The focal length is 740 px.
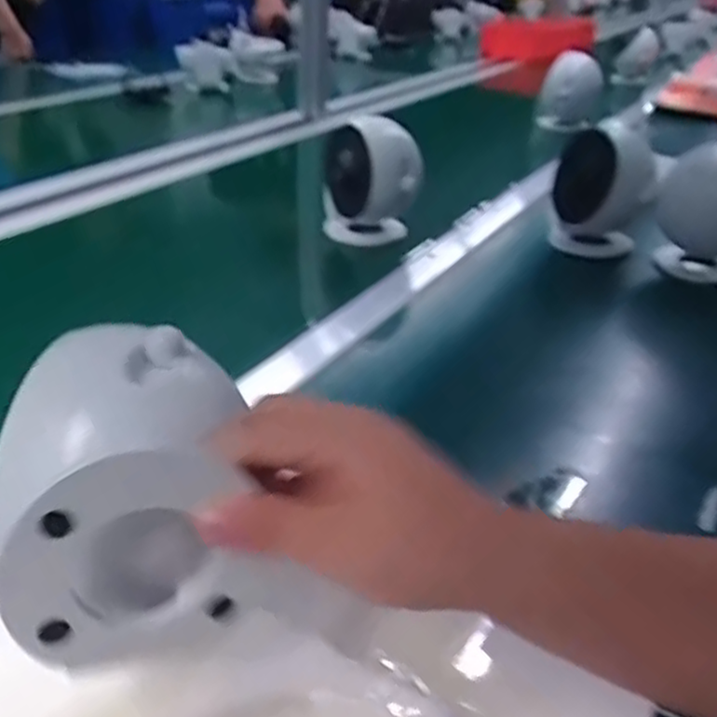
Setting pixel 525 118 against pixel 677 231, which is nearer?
pixel 677 231

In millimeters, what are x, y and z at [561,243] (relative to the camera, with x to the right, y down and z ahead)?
(230, -130, 837)

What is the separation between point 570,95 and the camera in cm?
127.1

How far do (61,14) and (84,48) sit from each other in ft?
0.379

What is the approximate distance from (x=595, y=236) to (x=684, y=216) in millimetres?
102

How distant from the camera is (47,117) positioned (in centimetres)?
200.9

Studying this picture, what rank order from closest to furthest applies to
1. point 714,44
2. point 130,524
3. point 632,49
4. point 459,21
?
point 130,524 < point 632,49 < point 714,44 < point 459,21

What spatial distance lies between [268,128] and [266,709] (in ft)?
3.833

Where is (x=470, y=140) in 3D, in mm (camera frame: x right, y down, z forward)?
(198, -384, 1302)

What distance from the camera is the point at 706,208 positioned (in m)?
0.718

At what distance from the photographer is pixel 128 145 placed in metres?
2.055

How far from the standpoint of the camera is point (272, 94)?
5.218 ft

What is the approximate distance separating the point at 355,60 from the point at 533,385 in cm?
150.4

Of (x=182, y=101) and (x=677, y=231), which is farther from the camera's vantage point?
(x=182, y=101)

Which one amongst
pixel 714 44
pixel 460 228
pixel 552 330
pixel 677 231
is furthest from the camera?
pixel 714 44

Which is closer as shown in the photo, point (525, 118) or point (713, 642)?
point (713, 642)

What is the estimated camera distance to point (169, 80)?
4.868 ft

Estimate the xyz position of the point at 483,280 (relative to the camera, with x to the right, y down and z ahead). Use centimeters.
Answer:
(11.8, -7.3, 69.8)

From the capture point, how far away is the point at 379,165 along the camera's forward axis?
2.532ft

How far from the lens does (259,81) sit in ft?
5.255

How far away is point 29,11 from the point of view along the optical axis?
2032 millimetres

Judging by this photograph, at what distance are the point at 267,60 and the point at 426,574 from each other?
1.517 m

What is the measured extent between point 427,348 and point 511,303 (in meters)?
0.129
